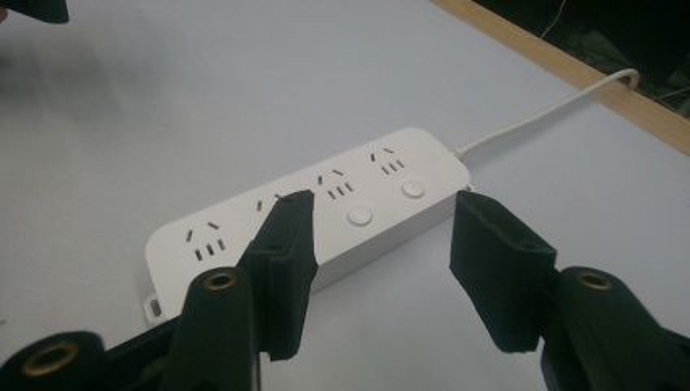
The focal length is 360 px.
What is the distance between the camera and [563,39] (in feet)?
5.726

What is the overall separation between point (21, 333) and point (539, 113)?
40.6 centimetres

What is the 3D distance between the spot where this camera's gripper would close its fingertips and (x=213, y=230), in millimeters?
123

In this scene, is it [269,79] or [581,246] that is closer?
[581,246]

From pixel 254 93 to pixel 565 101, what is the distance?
298mm

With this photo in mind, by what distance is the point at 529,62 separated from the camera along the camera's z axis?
1.319 ft

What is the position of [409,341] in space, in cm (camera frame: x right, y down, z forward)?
(3.7, 8.4, 20.2)

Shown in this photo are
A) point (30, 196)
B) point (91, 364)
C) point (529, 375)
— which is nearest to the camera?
point (91, 364)

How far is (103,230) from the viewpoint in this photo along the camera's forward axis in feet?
0.758

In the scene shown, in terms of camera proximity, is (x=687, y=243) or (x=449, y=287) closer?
(x=449, y=287)

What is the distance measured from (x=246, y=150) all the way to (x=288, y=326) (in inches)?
9.09

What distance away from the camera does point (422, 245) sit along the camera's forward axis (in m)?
0.243

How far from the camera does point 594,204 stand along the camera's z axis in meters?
0.277

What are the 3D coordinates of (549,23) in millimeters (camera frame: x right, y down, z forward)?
(1021, -855, 1750)

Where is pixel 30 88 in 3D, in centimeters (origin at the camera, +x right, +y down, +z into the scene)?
(-27.9, -9.4, 31.2)

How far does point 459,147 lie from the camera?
0.278 meters

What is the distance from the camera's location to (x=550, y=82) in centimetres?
37.8

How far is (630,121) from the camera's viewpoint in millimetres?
361

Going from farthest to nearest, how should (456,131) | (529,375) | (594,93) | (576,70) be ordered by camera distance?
(576,70), (594,93), (456,131), (529,375)

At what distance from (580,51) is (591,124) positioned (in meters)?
1.781

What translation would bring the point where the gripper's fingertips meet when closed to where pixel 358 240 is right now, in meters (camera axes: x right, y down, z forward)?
(-0.001, 0.020, 0.093)

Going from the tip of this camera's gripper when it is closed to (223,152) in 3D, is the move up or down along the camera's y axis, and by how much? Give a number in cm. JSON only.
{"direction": "up", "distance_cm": 4.1}

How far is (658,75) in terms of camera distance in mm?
1556

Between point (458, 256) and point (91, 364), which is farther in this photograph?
point (458, 256)

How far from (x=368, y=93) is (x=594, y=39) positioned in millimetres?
1872

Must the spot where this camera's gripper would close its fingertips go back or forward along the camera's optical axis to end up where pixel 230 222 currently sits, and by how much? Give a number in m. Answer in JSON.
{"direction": "forward", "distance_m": 0.094}

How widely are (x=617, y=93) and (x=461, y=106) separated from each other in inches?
7.84
